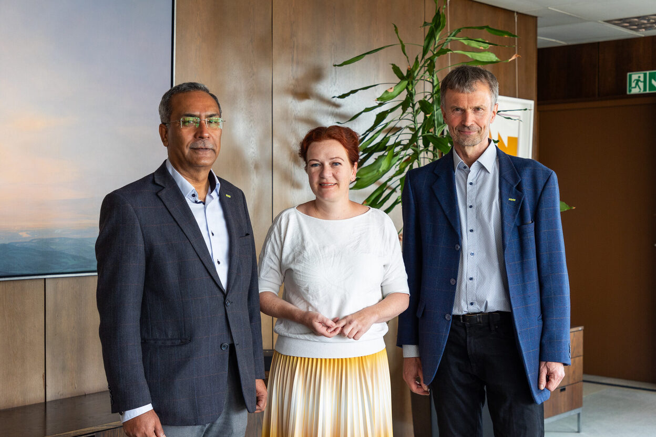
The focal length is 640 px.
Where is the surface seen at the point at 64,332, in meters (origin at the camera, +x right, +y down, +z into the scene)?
(-1.28, 0.55, 3.10)

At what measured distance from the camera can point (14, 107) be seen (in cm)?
290

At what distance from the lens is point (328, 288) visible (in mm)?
2180

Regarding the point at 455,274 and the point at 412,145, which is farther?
the point at 412,145

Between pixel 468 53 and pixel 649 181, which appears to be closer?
pixel 468 53

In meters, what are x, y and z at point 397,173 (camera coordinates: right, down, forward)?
(0.44, -0.29, 4.07)

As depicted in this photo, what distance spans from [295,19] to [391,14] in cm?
89

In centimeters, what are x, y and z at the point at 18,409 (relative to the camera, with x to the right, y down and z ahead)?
(-141, 87, 291)

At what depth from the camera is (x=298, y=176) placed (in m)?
4.09

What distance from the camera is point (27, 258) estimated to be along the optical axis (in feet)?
9.64

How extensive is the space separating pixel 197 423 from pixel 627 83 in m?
5.87

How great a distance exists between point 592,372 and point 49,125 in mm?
5908

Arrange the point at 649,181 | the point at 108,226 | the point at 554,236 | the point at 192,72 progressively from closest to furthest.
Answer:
1. the point at 108,226
2. the point at 554,236
3. the point at 192,72
4. the point at 649,181

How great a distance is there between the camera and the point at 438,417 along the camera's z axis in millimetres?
2334

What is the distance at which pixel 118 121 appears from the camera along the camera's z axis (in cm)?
322

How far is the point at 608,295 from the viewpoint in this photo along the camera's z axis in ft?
21.6

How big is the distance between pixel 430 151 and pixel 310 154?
193 centimetres

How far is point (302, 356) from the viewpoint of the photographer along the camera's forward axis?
219cm

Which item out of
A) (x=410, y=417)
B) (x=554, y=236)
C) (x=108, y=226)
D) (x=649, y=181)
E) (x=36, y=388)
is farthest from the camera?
(x=649, y=181)

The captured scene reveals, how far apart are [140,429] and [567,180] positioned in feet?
19.7

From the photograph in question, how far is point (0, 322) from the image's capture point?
289 cm

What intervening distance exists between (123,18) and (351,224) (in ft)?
5.94
